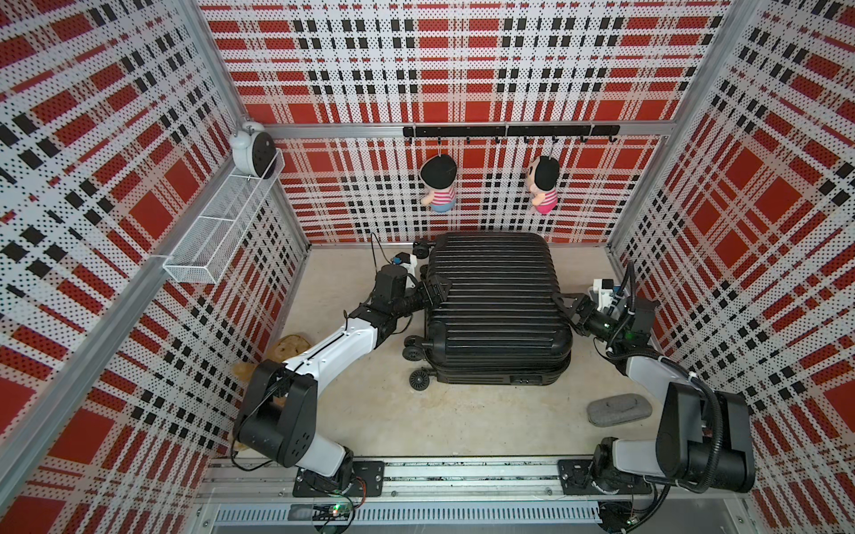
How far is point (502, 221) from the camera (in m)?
1.237
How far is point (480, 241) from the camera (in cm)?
94.3
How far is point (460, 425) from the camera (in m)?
0.838
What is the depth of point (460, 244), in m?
0.942
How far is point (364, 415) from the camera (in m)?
0.846
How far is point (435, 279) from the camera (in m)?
0.776
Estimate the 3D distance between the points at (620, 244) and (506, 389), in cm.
73.9
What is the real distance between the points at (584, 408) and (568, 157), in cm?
73.4
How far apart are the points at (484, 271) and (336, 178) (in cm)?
58.1
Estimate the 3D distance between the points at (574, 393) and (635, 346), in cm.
26.3
